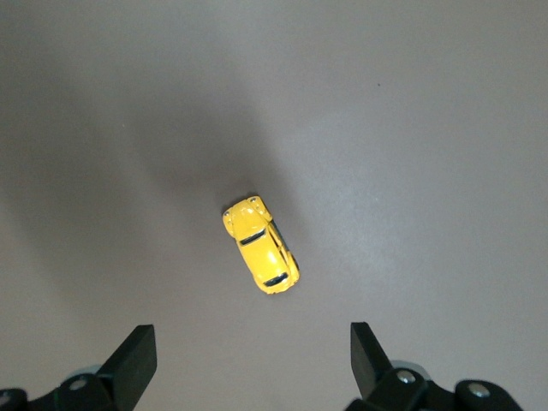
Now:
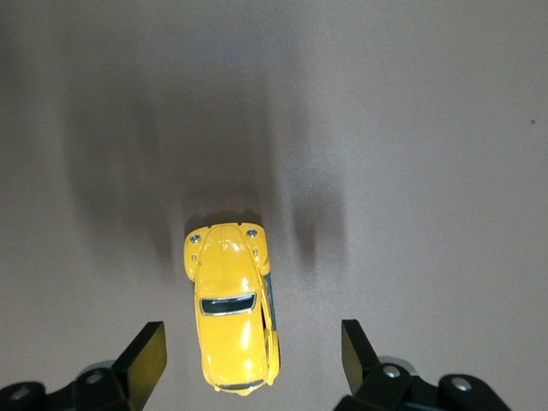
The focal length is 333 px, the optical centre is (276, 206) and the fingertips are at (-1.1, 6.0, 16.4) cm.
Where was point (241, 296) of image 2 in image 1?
[258, 231]
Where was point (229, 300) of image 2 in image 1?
[253, 235]
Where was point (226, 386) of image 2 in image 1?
[268, 282]
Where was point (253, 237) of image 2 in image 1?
[254, 201]
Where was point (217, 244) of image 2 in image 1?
[238, 212]
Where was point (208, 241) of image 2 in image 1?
[233, 212]
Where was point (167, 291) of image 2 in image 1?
[221, 244]
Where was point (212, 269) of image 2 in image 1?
[240, 224]
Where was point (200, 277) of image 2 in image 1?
[235, 230]
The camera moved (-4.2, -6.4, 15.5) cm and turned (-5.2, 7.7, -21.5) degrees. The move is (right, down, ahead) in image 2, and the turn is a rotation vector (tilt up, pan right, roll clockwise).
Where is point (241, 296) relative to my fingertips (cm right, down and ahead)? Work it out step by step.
Match in image 1: (258, 231)
Lens distortion: small
With the camera's turn undone = (258, 231) rotated by (5.2, -7.7, 21.5) degrees = (211, 185)
Parallax in y = 185 − 296 = -111 px
Pixels from centre = 185 − 206 = -21 px
Depth = (focal length × move down − pixels from centre × move ahead) ÷ parallax = (333 × (-6.4) − (-21) × 15.5) ÷ (-111) = (-2131.2 − (-325.5)) ÷ (-111) = -1805.7 ÷ (-111) = 16.3 cm
Right of the camera = (x − centre x) × depth ÷ focal length = (241 − 276) × 16.3 ÷ 333 = -1.7 cm
Down from the camera = (y − centre y) × depth ÷ focal length = (296 − 206) × 16.3 ÷ 333 = 4.4 cm
Offset = (right, down, depth) − fingertips = (-1.7, 4.4, 16.3) − (-1.1, 6.0, 16.4) = (-0.6, -1.6, -0.1) cm
Between the fingers? maybe
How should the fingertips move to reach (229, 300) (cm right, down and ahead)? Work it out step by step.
Match in image 1: (253, 235)
Lens distortion: small
With the camera's turn undone = (253, 235) rotated by (5.2, -7.7, 21.5) degrees = (205, 187)
Parallax in y = 187 − 300 = -113 px
Pixels from centre = 187 − 206 = -19 px
Depth = (focal length × move down − pixels from centre × move ahead) ÷ parallax = (333 × (-6.4) − (-19) × 15.5) ÷ (-113) = (-2131.2 − (-294.5)) ÷ (-113) = -1836.7 ÷ (-113) = 16.3 cm
Right of the camera = (x − centre x) × depth ÷ focal length = (229 − 276) × 16.3 ÷ 333 = -2.3 cm
Down from the camera = (y − centre y) × depth ÷ focal length = (300 − 206) × 16.3 ÷ 333 = 4.6 cm
Offset = (right, down, depth) − fingertips = (-2.3, 4.6, 16.3) − (-1.1, 6.0, 16.4) = (-1.2, -1.4, -0.1) cm
Between the fingers? maybe
